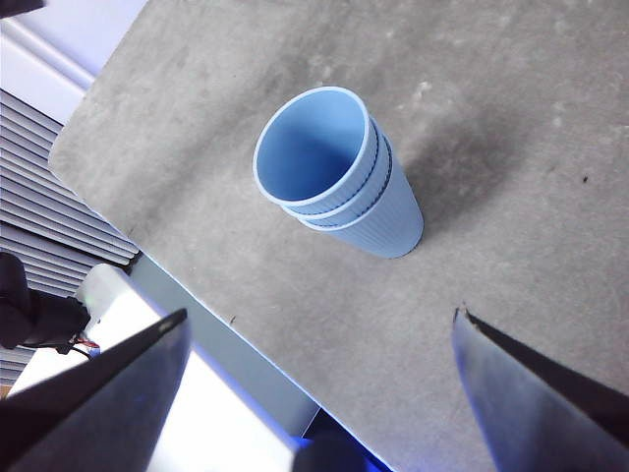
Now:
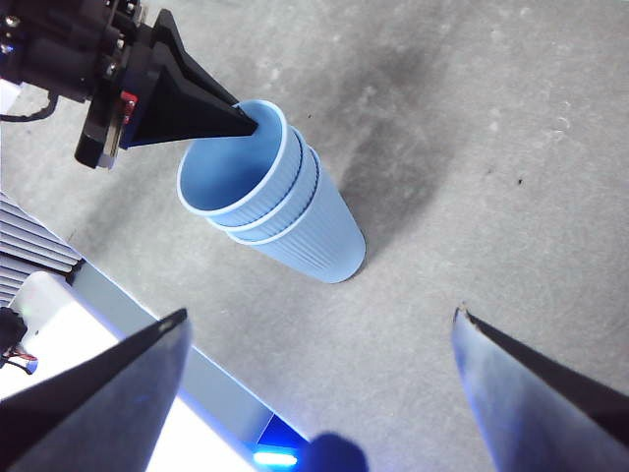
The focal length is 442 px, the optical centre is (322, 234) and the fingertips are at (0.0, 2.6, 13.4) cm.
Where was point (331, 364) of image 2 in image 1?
[381, 363]
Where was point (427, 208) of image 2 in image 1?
[483, 207]
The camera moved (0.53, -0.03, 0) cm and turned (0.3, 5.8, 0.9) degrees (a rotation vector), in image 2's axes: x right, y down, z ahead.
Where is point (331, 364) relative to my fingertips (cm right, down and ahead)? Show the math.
Match in image 1: (381, 363)
Lens distortion: small
Without the rotation = (381, 363) rotated by (-0.3, -5.8, -0.9) degrees = (338, 364)
Parallax in x = 338 - 331 = 7 px, too small to triangulate
Depth ~ 35.6 cm
Right of the camera = (x - centre x) * depth / focal length = (331 - 322) * 35.6 / 442 = 0.7 cm
Down from the camera = (y - centre y) * depth / focal length = (364 - 234) * 35.6 / 442 = 10.5 cm
From the fingertips = (right, down, depth) - fingertips = (0.7, 10.5, 35.6) - (0.0, 2.6, 13.4) = (0.7, 7.9, 22.2) cm
If I closed now, would that point be between the fingertips? no
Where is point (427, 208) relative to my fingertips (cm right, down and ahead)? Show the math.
Match in image 1: (483, 207)
Lens distortion: small
Without the rotation = (483, 207) rotated by (-0.3, -5.8, -0.9) degrees = (434, 208)
Parallax in x = 434 - 427 = 7 px, too small to triangulate
Depth ~ 36.7 cm
Right of the camera = (x - centre x) * depth / focal length = (427 - 322) * 36.7 / 442 = 8.7 cm
Down from the camera = (y - centre y) * depth / focal length = (208 - 234) * 36.7 / 442 = -2.2 cm
From the fingertips = (right, down, depth) - fingertips = (8.7, -2.2, 36.7) - (0.0, 2.6, 13.4) = (8.7, -4.8, 23.3) cm
If I closed now, would that point be between the fingertips? no
